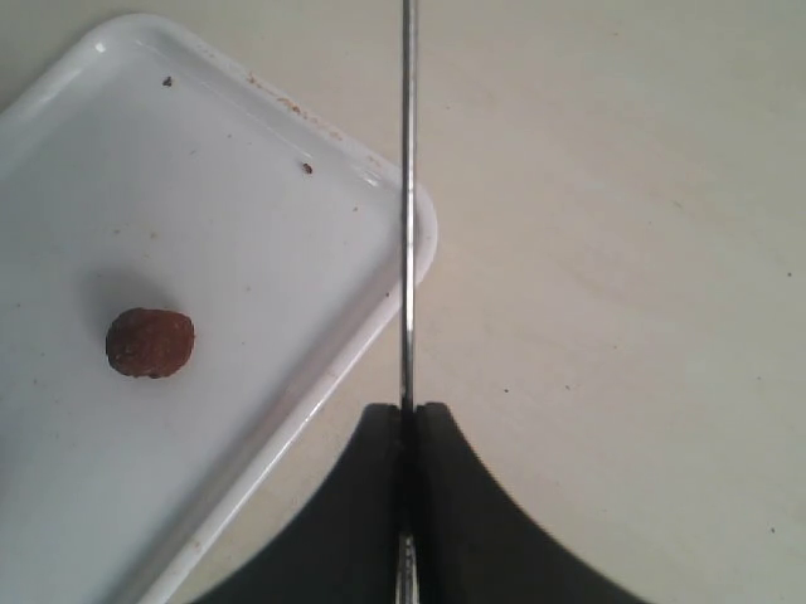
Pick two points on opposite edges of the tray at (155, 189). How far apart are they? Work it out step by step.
Real size ≈ 20.6 cm
Opposite edges: (199, 39), (199, 556)
Size in the image = 556 - 39 = 517 px
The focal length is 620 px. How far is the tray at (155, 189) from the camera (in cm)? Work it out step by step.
Distance from the camera = focal length · real size / size in the image = 620 · 20.6 / 517 = 24.7 cm
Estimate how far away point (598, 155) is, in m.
0.241
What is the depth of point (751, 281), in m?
0.218
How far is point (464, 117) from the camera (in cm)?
25.4
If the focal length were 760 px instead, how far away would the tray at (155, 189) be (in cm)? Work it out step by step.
Distance from the camera = focal length · real size / size in the image = 760 · 20.6 / 517 = 30.3 cm
